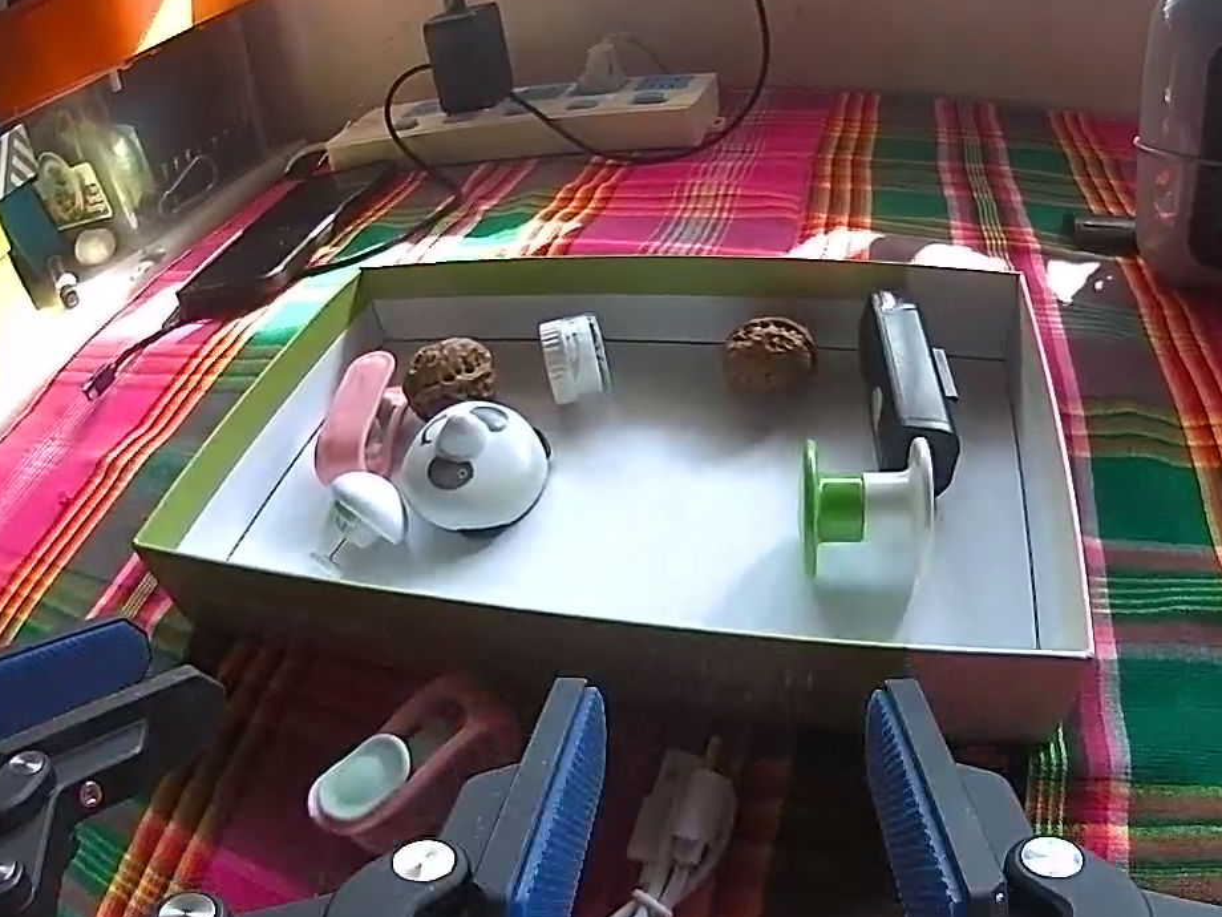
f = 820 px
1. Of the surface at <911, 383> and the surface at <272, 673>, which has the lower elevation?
The surface at <272, 673>
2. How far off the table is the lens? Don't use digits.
One hundred sixty-four millimetres
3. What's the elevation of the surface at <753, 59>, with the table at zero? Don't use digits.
Twenty-two millimetres
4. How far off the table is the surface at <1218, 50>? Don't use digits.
One hundred seven millimetres
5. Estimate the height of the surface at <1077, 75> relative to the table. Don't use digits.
Twenty-five millimetres
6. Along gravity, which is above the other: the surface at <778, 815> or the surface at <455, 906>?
The surface at <455, 906>
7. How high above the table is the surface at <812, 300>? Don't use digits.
Twenty-two millimetres
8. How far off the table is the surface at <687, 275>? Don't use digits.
Thirty millimetres
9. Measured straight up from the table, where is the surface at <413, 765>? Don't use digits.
Nineteen millimetres
